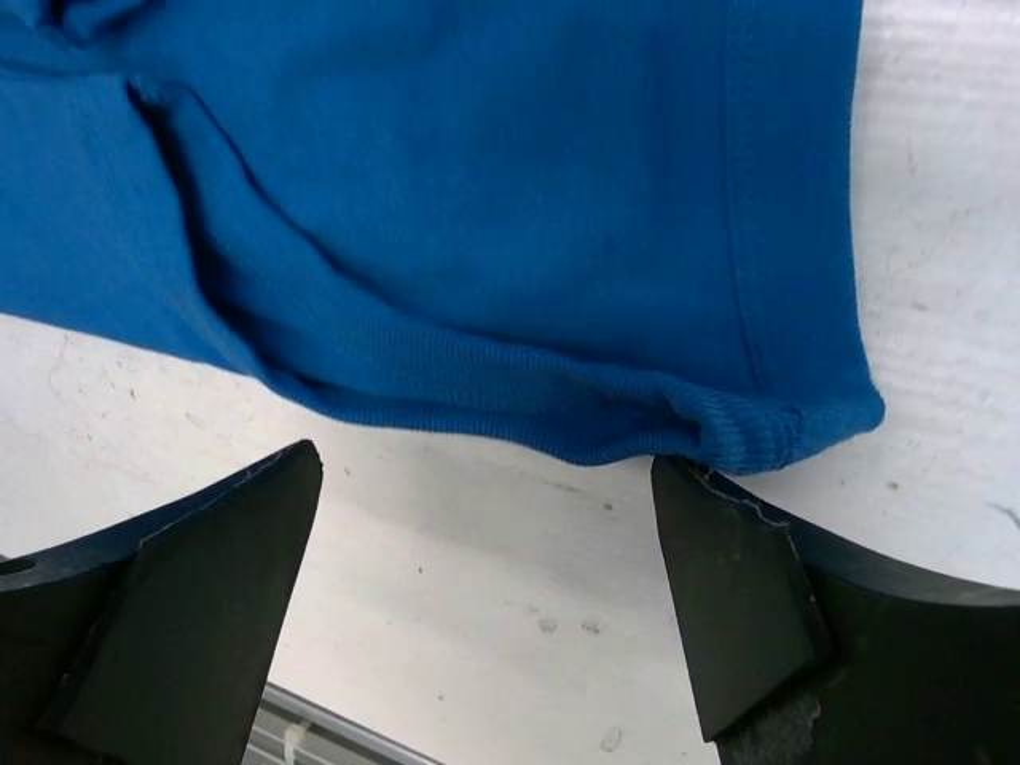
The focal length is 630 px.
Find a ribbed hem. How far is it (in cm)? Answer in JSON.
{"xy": [791, 48], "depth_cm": 12.0}
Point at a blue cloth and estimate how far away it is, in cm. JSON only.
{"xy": [550, 227], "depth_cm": 14.8}
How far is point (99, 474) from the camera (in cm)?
26.8
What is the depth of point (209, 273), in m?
0.184
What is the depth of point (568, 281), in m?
0.151
